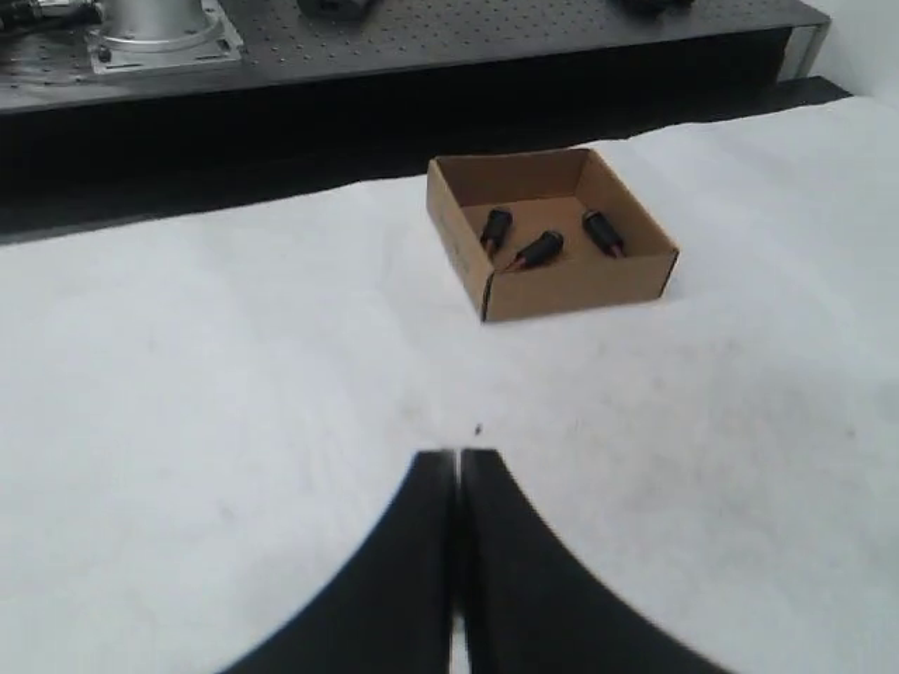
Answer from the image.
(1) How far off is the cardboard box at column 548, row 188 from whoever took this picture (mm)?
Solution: Roughly 671 millimeters
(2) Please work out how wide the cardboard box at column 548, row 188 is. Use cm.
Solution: Roughly 18.0 centimeters
